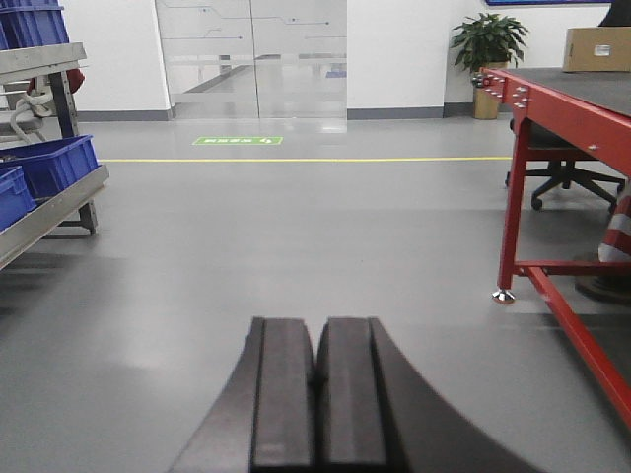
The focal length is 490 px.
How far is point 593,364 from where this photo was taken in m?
1.286

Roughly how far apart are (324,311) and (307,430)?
67.30 inches

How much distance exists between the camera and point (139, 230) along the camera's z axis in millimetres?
2502

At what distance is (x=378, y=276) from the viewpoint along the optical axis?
6.577 feet

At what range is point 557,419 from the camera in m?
1.295

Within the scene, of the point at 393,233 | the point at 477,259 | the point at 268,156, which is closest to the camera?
the point at 477,259

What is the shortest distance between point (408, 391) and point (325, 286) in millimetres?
1864

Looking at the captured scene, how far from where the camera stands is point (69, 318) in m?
1.784

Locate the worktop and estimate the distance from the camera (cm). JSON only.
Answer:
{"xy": [582, 87], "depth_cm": 151.4}

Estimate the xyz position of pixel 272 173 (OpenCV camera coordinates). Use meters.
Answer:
(-0.297, -0.330, 3.341)

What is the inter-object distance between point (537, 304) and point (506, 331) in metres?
0.239

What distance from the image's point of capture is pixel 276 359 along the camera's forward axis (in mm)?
101

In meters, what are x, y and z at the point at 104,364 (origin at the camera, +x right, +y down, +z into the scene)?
(-0.665, 0.446, 1.547)

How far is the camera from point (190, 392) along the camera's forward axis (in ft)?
4.651

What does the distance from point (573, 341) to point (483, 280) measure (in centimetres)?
57.0

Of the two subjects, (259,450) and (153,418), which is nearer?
(259,450)

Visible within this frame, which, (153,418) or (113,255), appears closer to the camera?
(153,418)

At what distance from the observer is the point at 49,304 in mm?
1879
